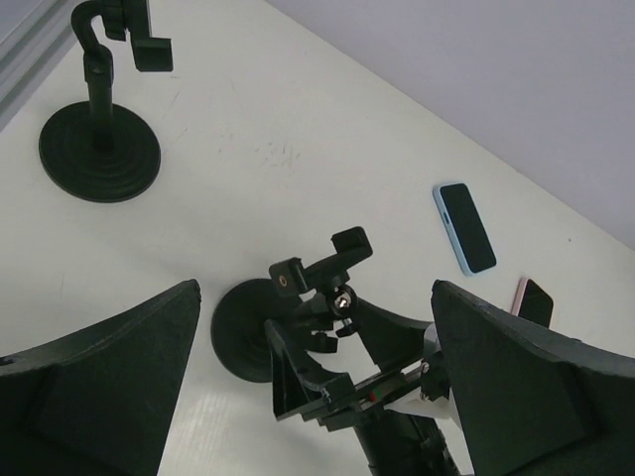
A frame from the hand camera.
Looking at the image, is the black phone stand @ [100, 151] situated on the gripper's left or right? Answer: left
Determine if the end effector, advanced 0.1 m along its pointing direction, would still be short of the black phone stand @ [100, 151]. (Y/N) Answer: Y
